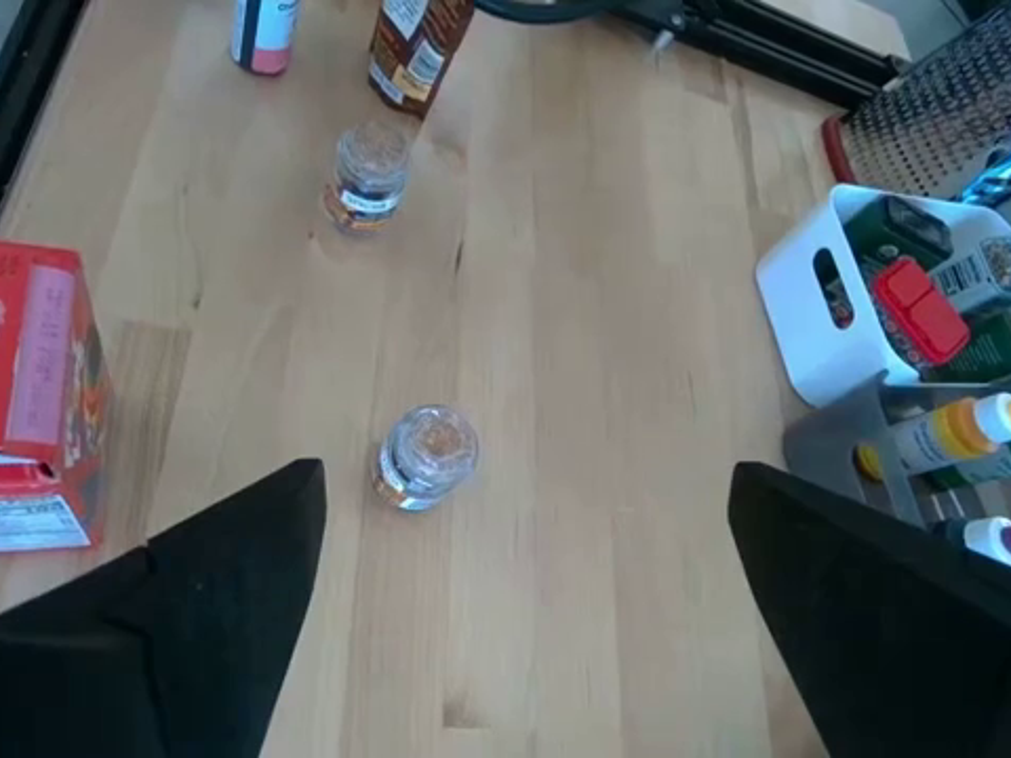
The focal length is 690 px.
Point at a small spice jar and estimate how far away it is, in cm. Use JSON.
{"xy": [363, 192], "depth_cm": 36.2}
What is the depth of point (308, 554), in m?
0.097
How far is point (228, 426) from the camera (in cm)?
32.9
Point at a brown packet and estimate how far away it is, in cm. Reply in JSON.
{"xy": [415, 66], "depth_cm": 41.5}
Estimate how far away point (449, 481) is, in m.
0.303
